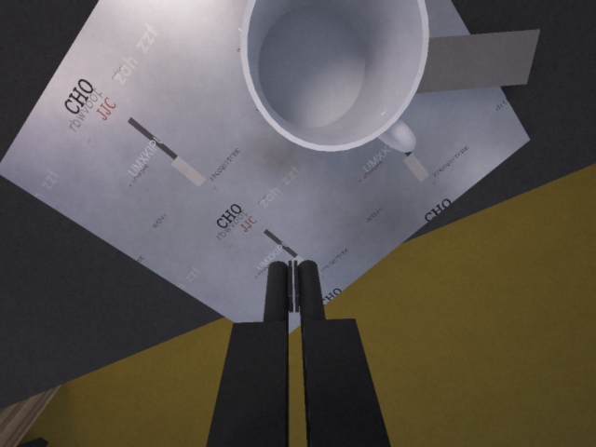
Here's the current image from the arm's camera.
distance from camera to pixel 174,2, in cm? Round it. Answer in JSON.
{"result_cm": 20}
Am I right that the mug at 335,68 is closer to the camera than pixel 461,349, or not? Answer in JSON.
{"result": true}
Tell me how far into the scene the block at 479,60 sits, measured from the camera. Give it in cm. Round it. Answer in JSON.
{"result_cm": 21}
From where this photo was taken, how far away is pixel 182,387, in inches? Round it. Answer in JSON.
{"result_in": 59}
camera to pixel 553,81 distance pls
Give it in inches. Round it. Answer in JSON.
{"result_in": 10}
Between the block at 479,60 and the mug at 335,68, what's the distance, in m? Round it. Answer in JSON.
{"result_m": 0.11}
